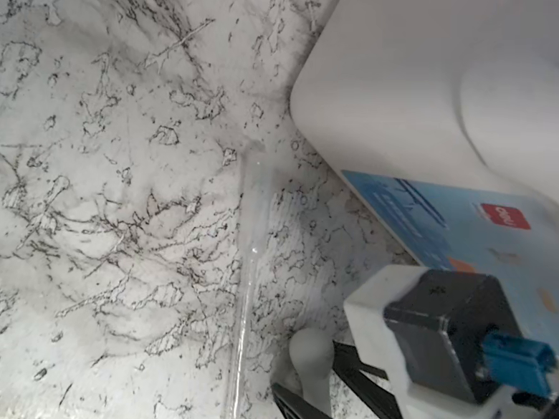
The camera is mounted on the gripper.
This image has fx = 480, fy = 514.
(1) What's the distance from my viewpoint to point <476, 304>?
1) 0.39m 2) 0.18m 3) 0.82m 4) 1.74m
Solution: 2)
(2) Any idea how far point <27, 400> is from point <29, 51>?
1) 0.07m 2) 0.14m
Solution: 2)
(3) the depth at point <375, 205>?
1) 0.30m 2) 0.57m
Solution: 1)
